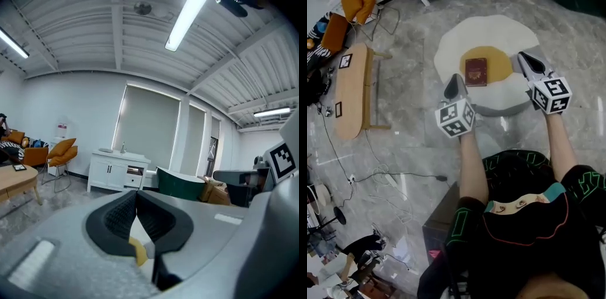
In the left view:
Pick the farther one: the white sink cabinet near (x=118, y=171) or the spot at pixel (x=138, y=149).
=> The spot at pixel (x=138, y=149) is more distant.
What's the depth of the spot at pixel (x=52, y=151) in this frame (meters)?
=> I'd estimate 0.920 m.
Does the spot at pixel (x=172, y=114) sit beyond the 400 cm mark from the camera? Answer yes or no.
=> no
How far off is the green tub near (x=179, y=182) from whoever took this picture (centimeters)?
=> I'd say 149.4 cm.
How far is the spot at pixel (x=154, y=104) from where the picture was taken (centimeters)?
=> 209.0 cm or so.
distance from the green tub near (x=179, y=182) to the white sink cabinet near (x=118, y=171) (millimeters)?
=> They're about 1082 mm apart.
